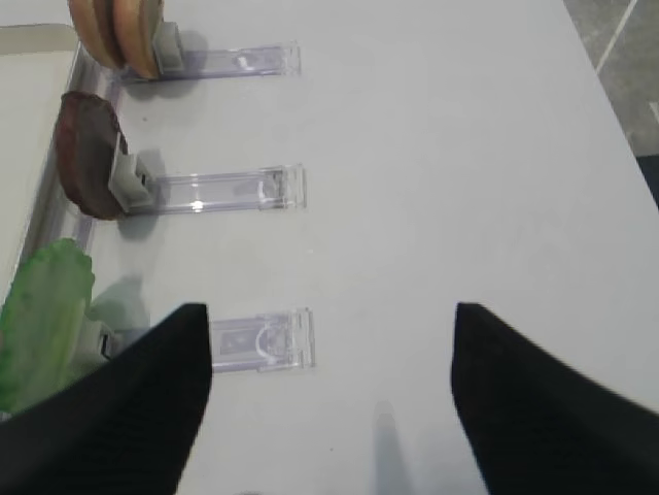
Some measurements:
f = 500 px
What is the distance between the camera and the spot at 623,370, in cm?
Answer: 32.7 cm.
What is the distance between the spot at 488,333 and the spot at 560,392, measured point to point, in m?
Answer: 0.022 m.
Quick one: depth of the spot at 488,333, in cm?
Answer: 10.0 cm.
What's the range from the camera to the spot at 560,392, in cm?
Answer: 7.9 cm.
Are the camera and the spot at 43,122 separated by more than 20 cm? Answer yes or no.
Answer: Yes.
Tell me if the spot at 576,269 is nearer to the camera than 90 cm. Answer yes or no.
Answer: Yes.
